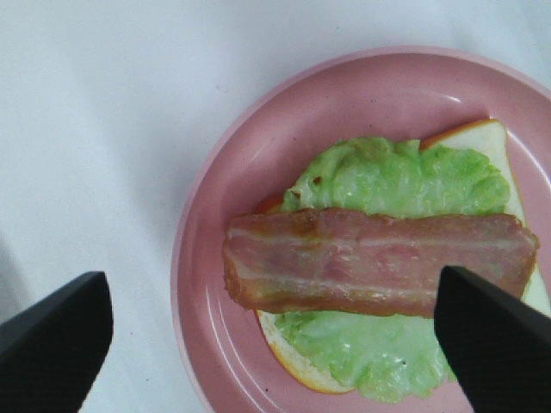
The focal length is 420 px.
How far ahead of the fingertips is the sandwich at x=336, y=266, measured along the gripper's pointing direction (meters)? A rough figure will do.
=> 0.06 m.
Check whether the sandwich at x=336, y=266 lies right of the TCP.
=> Yep.
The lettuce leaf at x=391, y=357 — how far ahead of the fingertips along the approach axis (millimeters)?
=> 45 mm.
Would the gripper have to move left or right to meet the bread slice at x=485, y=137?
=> Right.
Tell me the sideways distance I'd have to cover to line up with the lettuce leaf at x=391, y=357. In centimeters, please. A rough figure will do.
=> 5 cm to the right.
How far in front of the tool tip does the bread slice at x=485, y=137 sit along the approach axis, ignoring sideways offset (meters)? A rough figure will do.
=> 0.08 m.
